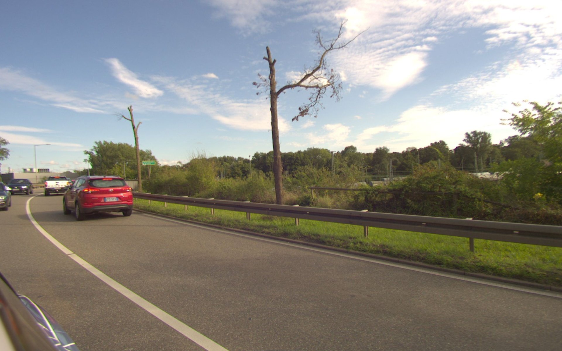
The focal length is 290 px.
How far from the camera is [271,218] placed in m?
8.86

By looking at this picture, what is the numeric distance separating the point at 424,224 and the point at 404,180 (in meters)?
5.45

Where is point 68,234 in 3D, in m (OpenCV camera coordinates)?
(-5.88, 1.64, 8.27)

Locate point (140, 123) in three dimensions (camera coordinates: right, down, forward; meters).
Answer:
(-8.11, -2.98, 17.43)

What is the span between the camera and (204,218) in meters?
10.1

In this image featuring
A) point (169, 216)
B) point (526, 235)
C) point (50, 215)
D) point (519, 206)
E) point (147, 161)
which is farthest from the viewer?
point (147, 161)

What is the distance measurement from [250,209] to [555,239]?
21.3ft

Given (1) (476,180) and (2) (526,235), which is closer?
(2) (526,235)

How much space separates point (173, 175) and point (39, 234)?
13.6 m

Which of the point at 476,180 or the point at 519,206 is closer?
the point at 519,206

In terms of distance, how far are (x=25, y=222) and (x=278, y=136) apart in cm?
983

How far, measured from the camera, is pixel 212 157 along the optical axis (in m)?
18.2

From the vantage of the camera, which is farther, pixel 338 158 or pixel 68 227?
pixel 338 158

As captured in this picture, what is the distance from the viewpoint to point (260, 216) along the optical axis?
31.5 feet

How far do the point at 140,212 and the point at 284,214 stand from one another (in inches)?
338

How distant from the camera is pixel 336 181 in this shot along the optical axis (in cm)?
1405

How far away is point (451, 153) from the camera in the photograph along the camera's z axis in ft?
32.3

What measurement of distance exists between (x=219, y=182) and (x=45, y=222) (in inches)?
375

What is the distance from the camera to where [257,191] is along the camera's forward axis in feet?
50.8

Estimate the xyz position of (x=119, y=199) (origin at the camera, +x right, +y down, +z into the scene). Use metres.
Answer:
(-5.74, 0.88, 10.68)

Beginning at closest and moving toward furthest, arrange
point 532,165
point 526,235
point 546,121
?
1. point 526,235
2. point 546,121
3. point 532,165

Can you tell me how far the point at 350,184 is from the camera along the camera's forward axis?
518 inches

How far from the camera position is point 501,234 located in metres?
4.56
